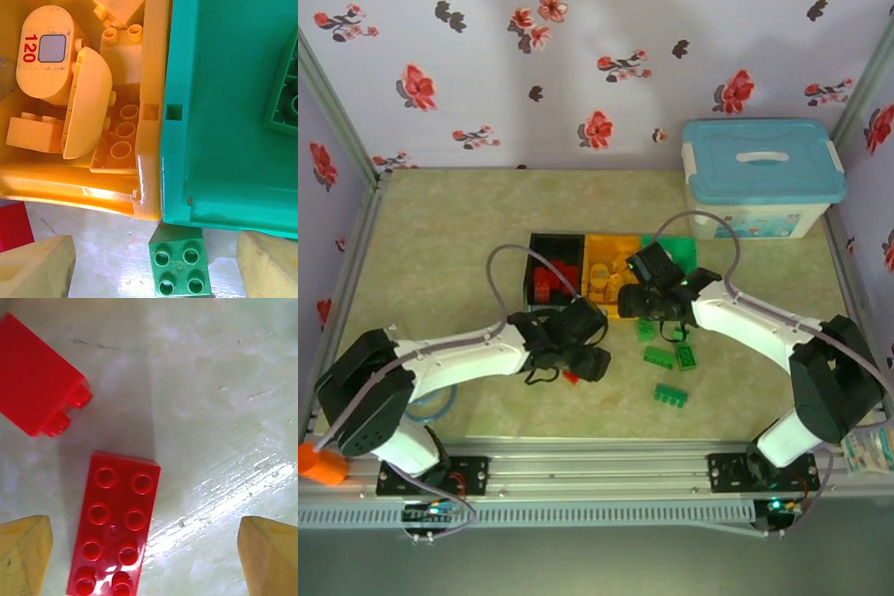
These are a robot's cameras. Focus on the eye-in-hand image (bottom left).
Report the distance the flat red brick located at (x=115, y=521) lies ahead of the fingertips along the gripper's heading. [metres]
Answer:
0.018 m
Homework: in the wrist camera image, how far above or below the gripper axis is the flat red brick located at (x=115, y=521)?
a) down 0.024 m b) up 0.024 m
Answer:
a
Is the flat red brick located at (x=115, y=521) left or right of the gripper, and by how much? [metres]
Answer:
left 0.013 m
